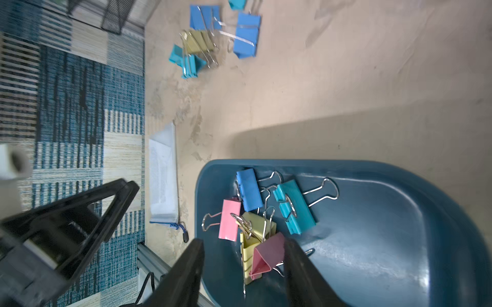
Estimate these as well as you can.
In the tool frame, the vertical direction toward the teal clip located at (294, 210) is down.
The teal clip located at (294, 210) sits 18 cm from the camera.
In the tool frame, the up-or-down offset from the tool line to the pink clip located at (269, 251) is 9 cm down.
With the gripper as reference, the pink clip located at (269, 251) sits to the right.
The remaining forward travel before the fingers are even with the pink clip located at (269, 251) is 6 cm.
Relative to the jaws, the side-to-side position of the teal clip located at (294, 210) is 5 cm right.
